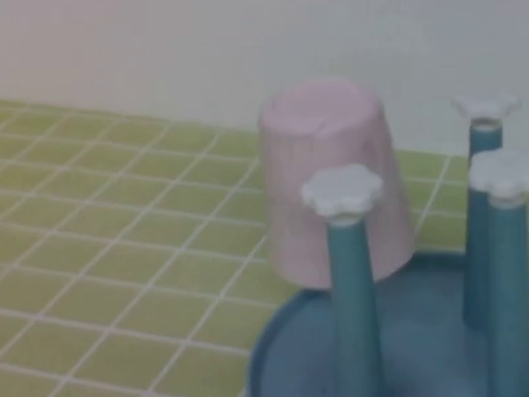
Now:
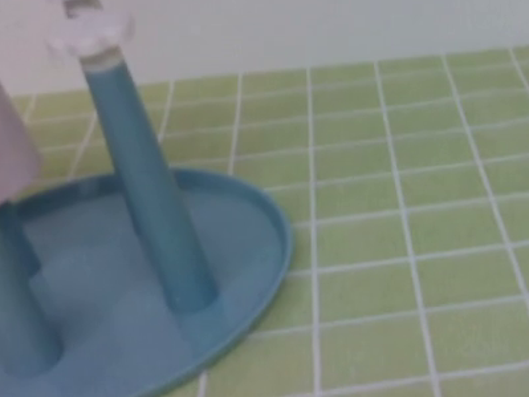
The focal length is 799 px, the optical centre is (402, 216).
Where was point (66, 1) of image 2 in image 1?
[475, 120]
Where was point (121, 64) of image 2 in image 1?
[523, 205]
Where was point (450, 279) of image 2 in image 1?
out of view
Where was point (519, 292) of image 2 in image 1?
out of view
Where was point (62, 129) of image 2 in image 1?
[408, 189]
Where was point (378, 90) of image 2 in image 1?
out of view
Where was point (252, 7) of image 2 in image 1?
out of view
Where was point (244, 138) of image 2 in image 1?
out of view
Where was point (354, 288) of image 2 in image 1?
out of view
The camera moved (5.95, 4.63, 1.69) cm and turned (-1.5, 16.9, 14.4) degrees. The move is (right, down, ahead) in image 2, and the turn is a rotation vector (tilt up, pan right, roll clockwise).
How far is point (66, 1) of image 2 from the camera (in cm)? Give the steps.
In image 1: (475, 120)
Lens distortion: small
Without the rotation = (475, 120) rotated by (1.5, -16.9, -14.4) degrees = (209, 111)
Disparity in x = 209 - 66 = 143 px
Pixels from centre = 209 - 402 = -193 px
Depth = (focal length * move right - pixels from centre * move ahead) / disparity = (799 * 5.95 - (-193) * 1.69) / 143 = (4754.05 - (-326.17)) / 143 = 5080.22 / 143 = 35.5 cm
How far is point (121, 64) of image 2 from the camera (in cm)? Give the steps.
In image 1: (523, 205)
Lens distortion: small
Without the rotation = (523, 205) rotated by (1.5, -16.9, -14.4) degrees = (279, 184)
Disparity in x = 279 - 121 = 158 px
Pixels from centre = 279 - 402 = -123 px
Depth = (focal length * move right - pixels from centre * move ahead) / disparity = (799 * 5.95 - (-123) * 1.69) / 158 = (4754.05 - (-207.87)) / 158 = 4961.92 / 158 = 31.4 cm
